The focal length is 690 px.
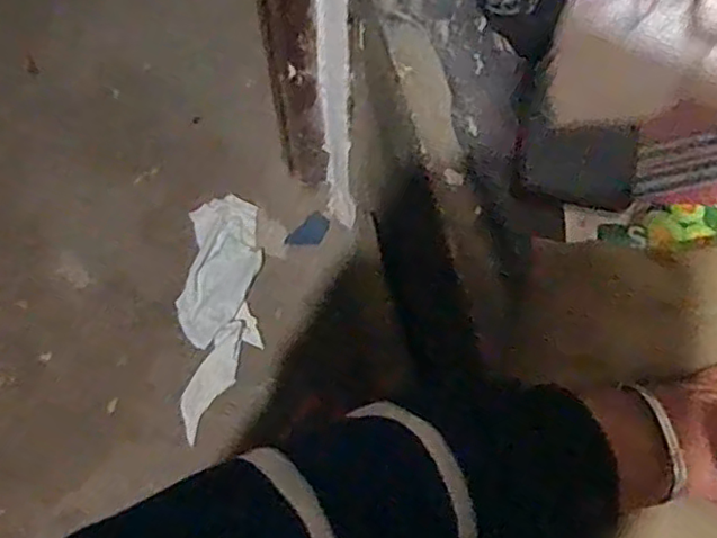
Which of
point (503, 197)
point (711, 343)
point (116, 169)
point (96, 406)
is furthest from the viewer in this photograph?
point (116, 169)

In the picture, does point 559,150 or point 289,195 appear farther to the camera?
point 289,195

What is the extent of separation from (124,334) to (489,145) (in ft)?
2.459

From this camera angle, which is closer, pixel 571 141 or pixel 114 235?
pixel 571 141

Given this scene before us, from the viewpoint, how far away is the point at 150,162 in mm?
1116

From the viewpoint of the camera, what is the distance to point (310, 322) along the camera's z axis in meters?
1.055

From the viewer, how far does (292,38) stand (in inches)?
28.47

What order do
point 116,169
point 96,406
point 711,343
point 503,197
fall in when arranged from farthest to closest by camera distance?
1. point 116,169
2. point 96,406
3. point 503,197
4. point 711,343

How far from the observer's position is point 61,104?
1.165 metres

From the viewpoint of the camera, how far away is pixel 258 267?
1057 millimetres

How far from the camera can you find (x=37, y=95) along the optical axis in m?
1.164

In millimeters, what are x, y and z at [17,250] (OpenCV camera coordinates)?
(-540, -29, 1076)

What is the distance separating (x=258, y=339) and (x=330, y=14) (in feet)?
1.669

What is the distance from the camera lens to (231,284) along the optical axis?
1041mm

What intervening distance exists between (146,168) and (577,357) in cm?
88.1

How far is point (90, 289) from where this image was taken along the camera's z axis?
1.067 metres

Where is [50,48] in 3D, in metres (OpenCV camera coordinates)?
(-0.529, -0.377, 1.181)

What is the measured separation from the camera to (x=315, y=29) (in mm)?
707

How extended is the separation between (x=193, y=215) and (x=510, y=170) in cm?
71.8

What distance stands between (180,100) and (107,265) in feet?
0.967

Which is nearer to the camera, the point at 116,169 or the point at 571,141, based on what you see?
the point at 571,141

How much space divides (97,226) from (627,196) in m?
0.861

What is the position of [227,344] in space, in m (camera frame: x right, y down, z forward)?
(-0.194, 0.113, 1.018)
